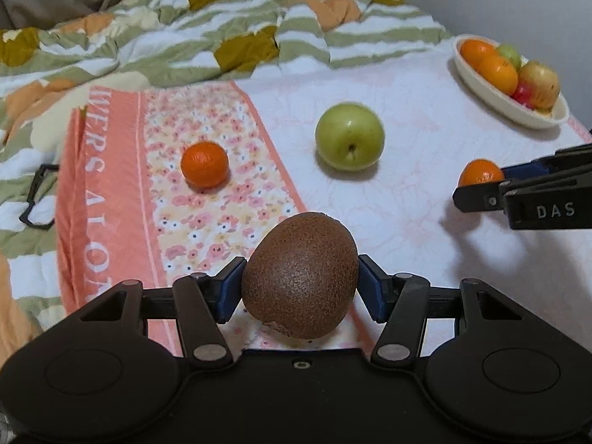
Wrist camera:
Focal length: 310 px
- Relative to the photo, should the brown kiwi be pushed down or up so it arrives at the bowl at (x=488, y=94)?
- up
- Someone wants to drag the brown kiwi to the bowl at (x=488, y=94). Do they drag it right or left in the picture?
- right
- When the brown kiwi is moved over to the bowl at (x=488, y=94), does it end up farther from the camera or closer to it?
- farther
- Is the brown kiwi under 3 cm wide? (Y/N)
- N
